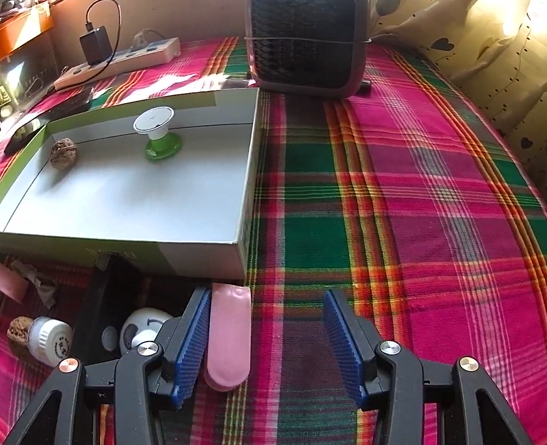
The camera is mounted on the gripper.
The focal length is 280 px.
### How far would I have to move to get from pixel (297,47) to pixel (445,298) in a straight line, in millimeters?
231 mm

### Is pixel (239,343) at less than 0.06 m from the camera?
no

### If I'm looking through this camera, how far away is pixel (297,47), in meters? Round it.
0.22 m

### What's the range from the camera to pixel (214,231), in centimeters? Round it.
16 cm

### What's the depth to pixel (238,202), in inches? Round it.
7 in

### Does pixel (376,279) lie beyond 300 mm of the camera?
no

